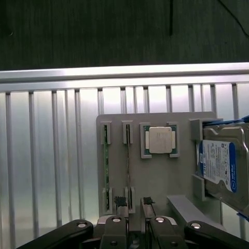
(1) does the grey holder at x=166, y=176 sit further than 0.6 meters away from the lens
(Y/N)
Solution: N.
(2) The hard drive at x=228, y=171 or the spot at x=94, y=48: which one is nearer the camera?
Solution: hard drive at x=228, y=171
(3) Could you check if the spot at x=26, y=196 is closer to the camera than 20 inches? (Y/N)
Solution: Y.
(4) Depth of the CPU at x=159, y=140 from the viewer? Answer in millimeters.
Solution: 334
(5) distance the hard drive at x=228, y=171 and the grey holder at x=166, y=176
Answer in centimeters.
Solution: 11.7
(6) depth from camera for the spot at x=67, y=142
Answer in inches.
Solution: 13.7
